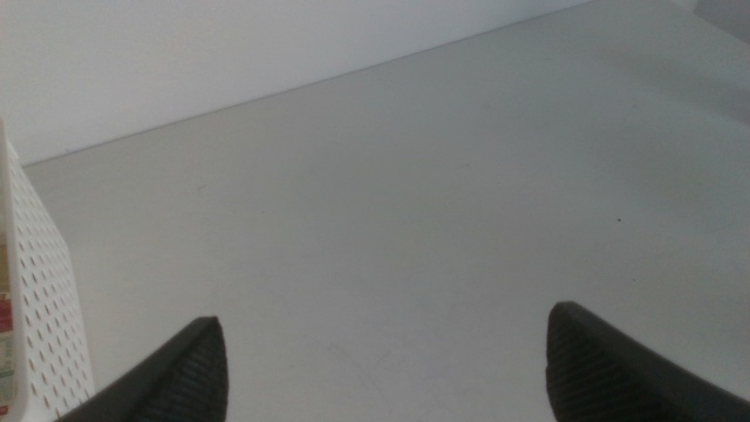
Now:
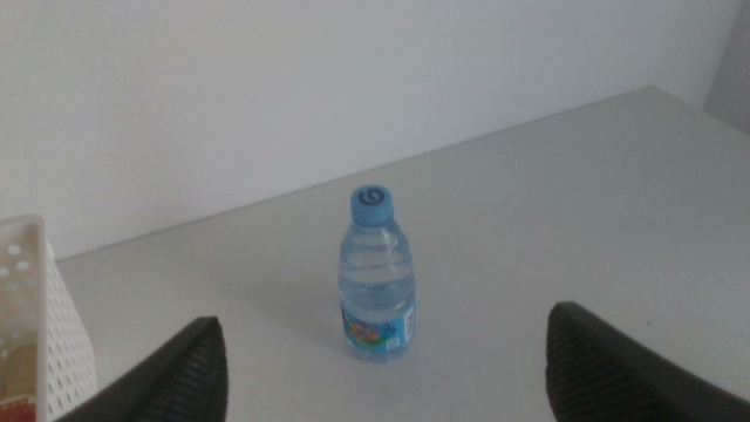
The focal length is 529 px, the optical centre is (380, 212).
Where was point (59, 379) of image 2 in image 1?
[35, 292]
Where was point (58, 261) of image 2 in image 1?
[28, 178]
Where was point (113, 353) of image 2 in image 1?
[92, 267]
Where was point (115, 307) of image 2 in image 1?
[91, 222]
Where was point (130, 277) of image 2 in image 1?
[104, 192]
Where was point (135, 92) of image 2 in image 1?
out of view
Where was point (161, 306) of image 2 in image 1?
[138, 220]
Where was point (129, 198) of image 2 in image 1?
[96, 110]
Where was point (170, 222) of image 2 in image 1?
[141, 135]
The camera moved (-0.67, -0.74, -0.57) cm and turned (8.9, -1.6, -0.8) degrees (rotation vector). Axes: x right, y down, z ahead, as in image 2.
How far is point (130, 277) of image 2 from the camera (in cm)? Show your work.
Same point in image 1: (104, 192)
Lens distortion: small
Without the rotation = (104, 192) rotated by (-8.9, 1.6, 0.8) degrees = (121, 270)
Parallax in x = 121 - 130 = -9 px, too small to triangulate
Depth ≈ 56.6 cm
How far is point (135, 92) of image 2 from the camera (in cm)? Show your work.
Same point in image 1: out of view, so can't triangulate
Depth ≈ 51.7 cm
